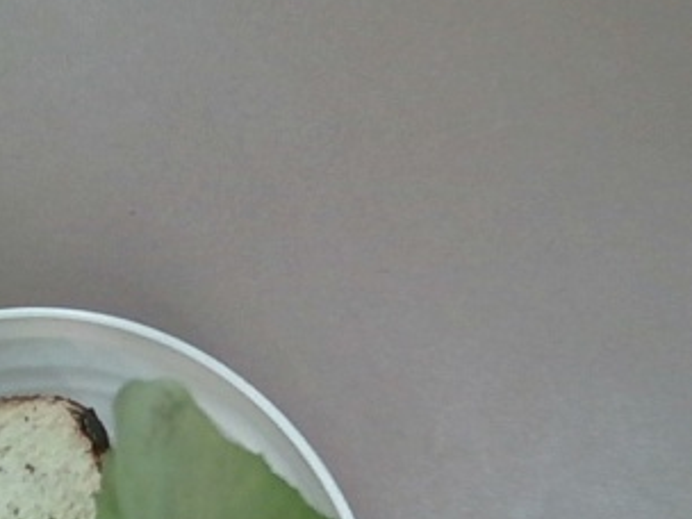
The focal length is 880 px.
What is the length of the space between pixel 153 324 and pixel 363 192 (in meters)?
0.075

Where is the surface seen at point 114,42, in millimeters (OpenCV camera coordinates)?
(-76, -71, 289)

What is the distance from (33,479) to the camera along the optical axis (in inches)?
9.19

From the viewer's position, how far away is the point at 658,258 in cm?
26.7

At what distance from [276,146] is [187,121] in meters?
0.030

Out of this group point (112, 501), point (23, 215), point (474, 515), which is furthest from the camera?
point (23, 215)

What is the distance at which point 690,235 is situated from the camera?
26.9 centimetres

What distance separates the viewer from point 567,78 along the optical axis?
0.928 ft

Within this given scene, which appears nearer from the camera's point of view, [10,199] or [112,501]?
[112,501]

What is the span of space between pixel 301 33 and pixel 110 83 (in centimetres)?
6.3

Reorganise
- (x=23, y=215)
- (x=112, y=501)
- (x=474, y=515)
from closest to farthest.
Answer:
1. (x=112, y=501)
2. (x=474, y=515)
3. (x=23, y=215)

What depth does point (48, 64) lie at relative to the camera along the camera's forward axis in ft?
0.943

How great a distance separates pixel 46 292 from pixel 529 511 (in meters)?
0.157

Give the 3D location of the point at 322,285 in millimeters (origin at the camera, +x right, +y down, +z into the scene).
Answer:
(-8, 8, 265)

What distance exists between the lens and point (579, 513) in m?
0.247

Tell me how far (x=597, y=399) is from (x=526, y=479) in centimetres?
3.0

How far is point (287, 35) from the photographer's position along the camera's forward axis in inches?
11.37

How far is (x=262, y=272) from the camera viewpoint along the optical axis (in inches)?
10.50

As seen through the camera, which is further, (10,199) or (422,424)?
(10,199)

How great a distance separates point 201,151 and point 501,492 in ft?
0.447

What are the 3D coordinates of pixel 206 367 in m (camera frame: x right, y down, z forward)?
(-0.038, 0.029, 0.232)

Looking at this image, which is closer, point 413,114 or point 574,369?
point 574,369

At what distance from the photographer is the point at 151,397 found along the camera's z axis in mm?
150
